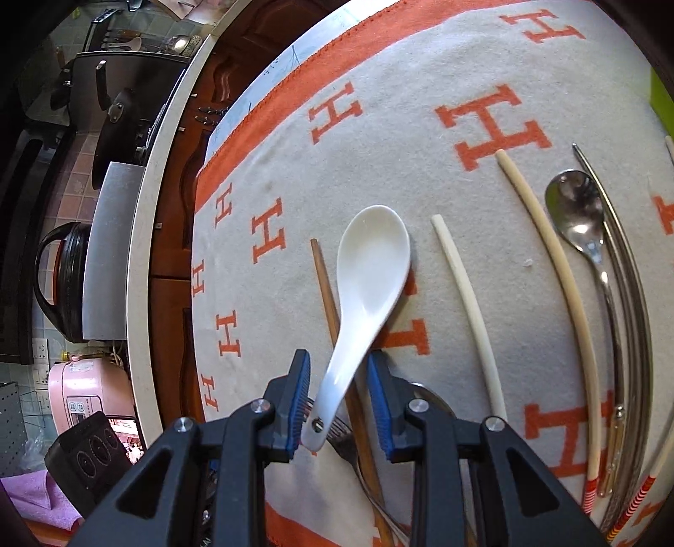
What distance is the surface at <360, 304> from the camera at?
Options: 5.0 inches | 2.6 inches
Answer: 5.0 inches
distance from camera to the surface at <334, 405>?
Options: 2.8 inches | 4.3 inches
Answer: 4.3 inches
How far is the surface at <140, 349> from where the picture was taken?
Options: 7.6 inches | 3.0 inches | 4.7 inches | 12.1 inches
Answer: 12.1 inches
Would you say the surface at <303, 290> or the surface at <358, 454> is farther from the camera?
Options: the surface at <358, 454> | the surface at <303, 290>
Answer: the surface at <303, 290>
How far back from the lens is the surface at <381, 70>?
Options: 8.5 inches | 14.2 inches | 23.7 inches | 5.1 inches
Answer: 5.1 inches
How far off is the surface at <334, 405> from the surface at <140, 349>?
Options: 14.5 inches | 8.1 inches
Answer: 14.5 inches
From the camera, how far is the surface at <373, 203>?
Options: 5.2 inches | 3.3 inches
Answer: 5.2 inches
what is distance between the surface at <373, 203> and the surface at <303, 290>
Options: 0.9 inches | 0.5 inches | 1.6 inches | 2.8 inches
Answer: 2.8 inches
